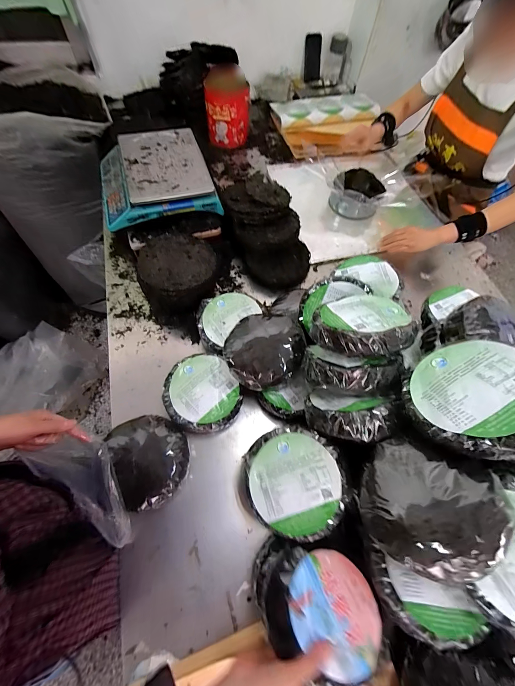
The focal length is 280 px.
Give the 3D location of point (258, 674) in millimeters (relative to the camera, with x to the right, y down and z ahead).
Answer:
(1, 404, 345)

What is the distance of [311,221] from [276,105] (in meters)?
0.677

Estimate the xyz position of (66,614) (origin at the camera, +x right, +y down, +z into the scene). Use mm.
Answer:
(-247, 352, 366)

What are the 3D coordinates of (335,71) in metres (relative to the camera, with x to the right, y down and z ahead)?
(0.404, -1.403, 1.459)

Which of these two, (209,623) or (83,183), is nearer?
(209,623)

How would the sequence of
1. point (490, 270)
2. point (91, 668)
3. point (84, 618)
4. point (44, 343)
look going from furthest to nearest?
point (490, 270) > point (44, 343) > point (91, 668) > point (84, 618)

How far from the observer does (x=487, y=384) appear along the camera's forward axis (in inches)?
15.37

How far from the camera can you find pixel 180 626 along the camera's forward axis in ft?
1.636

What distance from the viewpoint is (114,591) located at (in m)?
0.490

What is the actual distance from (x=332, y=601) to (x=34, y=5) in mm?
2016

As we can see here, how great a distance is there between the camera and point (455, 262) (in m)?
0.982

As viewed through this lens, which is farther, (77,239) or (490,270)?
(490,270)

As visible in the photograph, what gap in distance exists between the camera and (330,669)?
361 mm

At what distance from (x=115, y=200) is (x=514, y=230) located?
102.97 inches

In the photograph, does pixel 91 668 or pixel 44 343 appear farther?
pixel 44 343

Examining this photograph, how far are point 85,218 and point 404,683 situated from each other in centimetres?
165.8

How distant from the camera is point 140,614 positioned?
1.658 feet

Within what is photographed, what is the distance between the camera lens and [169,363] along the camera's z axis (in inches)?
28.44

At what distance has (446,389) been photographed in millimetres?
418

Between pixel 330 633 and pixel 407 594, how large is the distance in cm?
12.3

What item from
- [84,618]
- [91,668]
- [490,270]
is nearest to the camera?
[84,618]

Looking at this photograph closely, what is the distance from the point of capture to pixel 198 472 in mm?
621

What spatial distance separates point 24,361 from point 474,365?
1573mm
